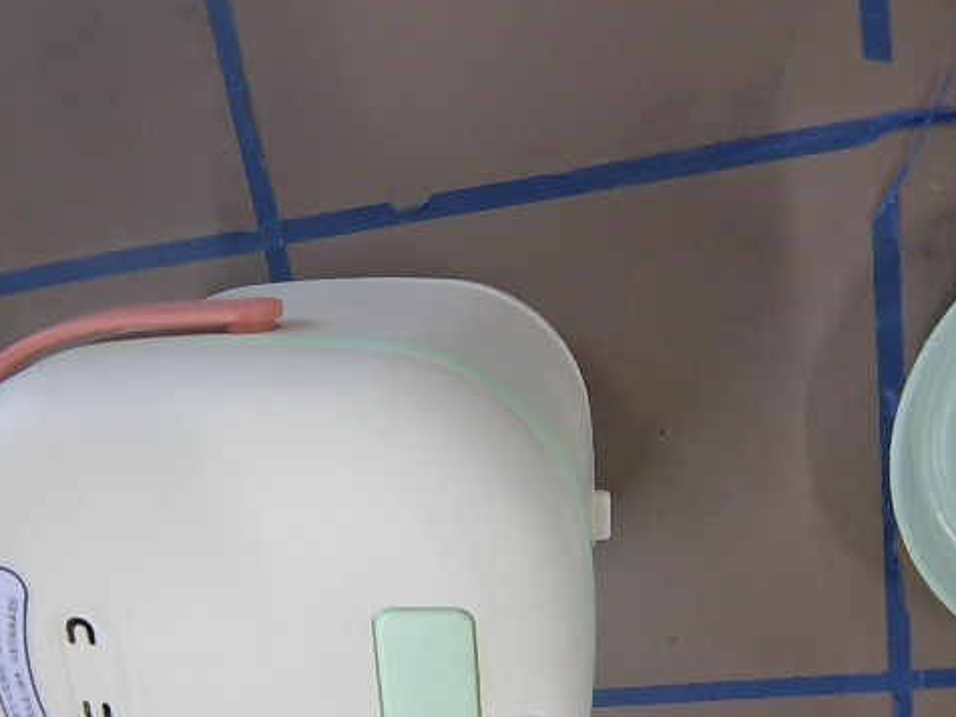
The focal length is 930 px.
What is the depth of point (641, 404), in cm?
39.2
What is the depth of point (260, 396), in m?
0.226
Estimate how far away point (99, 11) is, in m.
0.372
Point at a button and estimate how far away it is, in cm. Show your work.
Pixel: (426, 645)
Opposite edges: (379, 688), (476, 682)
Size in pixels = sqrt((476 - 379)^2 + (688 - 682)^2) = 97 px
Real size ≈ 2.5 cm
Depth = focal length * real size / size in pixels = 930 * 2.5 / 97 = 24.0 cm
